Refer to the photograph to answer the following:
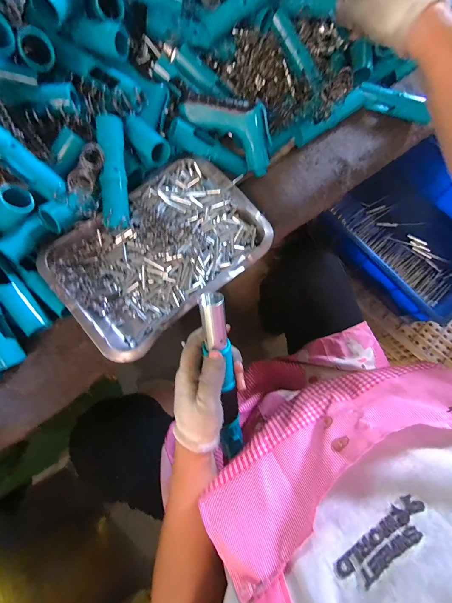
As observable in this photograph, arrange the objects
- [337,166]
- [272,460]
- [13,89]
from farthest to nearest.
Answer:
1. [337,166]
2. [13,89]
3. [272,460]

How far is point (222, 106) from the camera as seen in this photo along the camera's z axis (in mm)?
347

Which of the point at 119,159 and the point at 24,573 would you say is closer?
the point at 119,159

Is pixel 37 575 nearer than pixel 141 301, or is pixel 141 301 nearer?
pixel 141 301

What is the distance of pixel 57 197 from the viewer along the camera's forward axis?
0.29 m

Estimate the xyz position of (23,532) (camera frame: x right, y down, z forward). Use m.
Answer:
(-0.443, 0.504, 0.584)

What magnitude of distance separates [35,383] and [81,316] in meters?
0.11

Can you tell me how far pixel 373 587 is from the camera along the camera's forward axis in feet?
0.51

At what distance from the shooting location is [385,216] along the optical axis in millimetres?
728

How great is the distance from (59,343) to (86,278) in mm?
86

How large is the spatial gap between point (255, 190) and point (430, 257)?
22.28 inches

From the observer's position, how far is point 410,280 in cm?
67.8

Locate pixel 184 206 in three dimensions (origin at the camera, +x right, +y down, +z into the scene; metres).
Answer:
(-0.053, -0.122, 0.344)

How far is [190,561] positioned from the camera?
27.0cm

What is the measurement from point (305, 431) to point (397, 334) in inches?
21.51

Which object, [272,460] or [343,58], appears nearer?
[272,460]

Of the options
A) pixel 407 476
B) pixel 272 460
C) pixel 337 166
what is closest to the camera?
pixel 407 476

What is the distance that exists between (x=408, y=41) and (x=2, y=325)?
20.97 inches

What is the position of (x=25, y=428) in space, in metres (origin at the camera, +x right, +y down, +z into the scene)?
(-0.247, 0.156, 0.330)

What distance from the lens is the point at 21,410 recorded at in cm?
32.2

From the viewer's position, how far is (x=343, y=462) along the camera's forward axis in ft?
0.66

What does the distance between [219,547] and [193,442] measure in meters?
0.08

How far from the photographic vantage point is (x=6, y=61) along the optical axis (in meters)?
0.29
